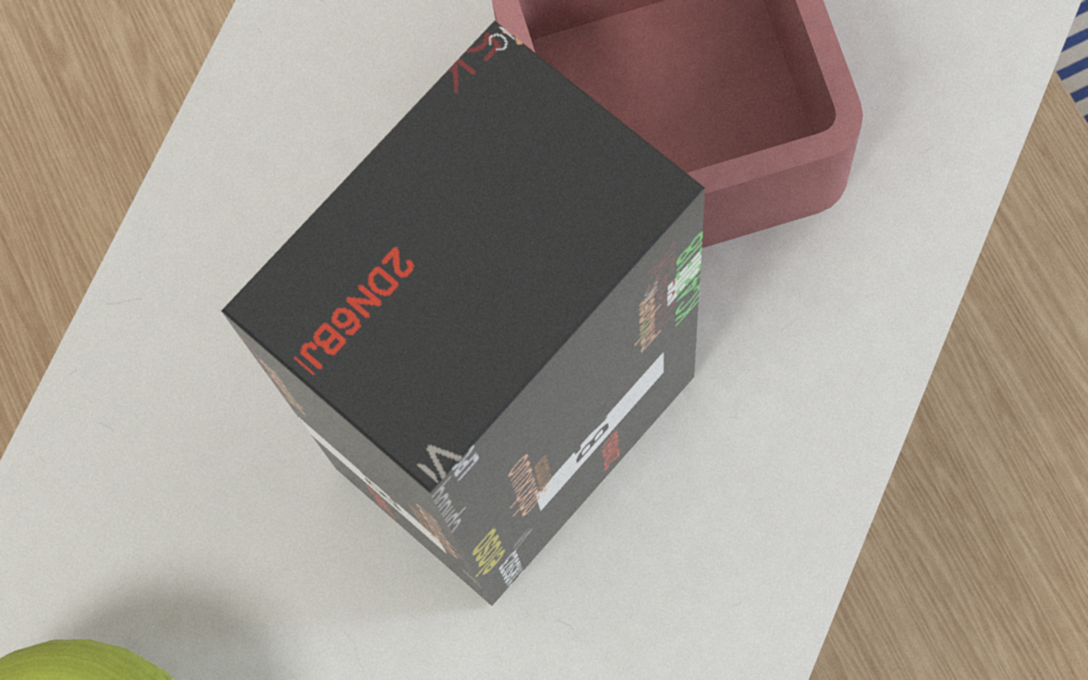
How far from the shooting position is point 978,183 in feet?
2.135

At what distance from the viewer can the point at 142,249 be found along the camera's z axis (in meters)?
0.660

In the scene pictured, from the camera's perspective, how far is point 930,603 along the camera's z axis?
109.6 centimetres

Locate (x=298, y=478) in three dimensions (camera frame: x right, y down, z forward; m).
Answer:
(-0.076, 0.043, 0.637)

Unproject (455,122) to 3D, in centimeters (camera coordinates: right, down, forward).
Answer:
(-2.1, -5.1, 47.9)

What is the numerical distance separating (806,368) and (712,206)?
62 mm

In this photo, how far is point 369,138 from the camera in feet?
2.186

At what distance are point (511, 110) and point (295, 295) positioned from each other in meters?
0.066

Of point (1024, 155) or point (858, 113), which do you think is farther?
point (1024, 155)

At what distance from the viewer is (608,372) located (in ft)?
1.725

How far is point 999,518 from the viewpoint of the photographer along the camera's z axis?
1106mm

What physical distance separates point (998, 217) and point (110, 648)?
2.310ft

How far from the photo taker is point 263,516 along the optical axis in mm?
634

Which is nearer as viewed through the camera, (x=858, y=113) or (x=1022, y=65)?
(x=858, y=113)

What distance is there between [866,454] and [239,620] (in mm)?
198

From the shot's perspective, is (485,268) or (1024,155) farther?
(1024,155)

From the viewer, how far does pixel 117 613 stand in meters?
0.629

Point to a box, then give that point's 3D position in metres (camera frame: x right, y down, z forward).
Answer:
[486, 309], at (-0.013, -0.007, 0.467)
